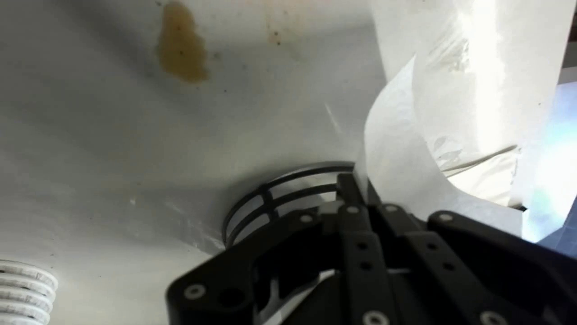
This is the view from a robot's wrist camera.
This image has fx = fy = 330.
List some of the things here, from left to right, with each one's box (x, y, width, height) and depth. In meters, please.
- white ribbed cup stack: [0, 260, 58, 65]; 0.254 m
- black wire basket: [221, 162, 133, 86]; 0.242 m

